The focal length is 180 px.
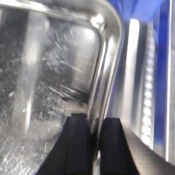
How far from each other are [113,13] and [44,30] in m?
0.092

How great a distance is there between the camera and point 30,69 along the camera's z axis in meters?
0.236

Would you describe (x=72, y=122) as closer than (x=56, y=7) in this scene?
Yes

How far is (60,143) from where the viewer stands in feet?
0.288

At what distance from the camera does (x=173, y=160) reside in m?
0.186

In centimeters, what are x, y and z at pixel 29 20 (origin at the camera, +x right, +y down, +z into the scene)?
(-7.6, -8.7, 23.8)

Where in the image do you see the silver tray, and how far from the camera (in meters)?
(41,72), 0.236 meters

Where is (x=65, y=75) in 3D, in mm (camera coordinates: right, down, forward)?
(-28, -15, 236)

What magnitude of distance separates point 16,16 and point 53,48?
0.210ft

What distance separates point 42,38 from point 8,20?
51 millimetres

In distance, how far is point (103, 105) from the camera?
0.471ft

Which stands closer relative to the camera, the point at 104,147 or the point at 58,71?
the point at 104,147

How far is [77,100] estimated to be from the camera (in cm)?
23.2

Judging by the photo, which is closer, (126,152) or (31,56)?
(126,152)

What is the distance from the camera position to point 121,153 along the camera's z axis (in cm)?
8.3

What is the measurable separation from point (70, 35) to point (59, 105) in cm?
9.3

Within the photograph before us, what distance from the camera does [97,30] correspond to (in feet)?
0.771

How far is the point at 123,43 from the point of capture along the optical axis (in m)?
0.262
